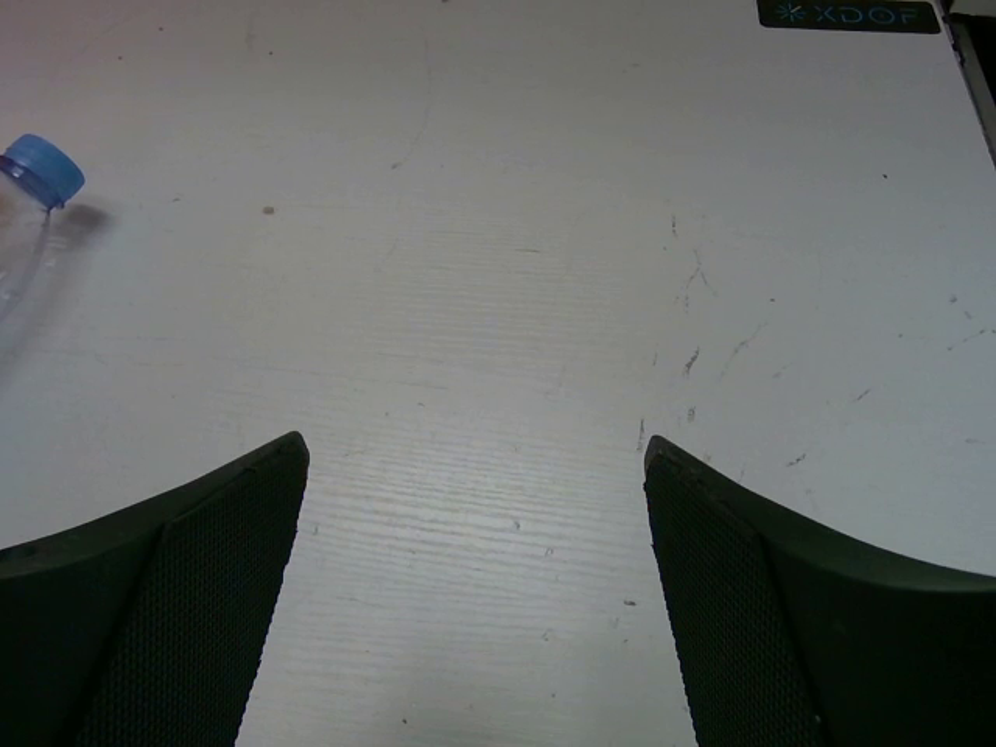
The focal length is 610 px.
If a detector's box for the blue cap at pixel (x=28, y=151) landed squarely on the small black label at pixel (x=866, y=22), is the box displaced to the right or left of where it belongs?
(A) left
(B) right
B
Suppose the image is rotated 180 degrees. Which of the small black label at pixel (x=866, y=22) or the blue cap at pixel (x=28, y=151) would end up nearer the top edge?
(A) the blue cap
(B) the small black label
A
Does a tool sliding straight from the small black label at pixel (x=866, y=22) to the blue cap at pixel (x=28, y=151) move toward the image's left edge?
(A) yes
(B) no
A
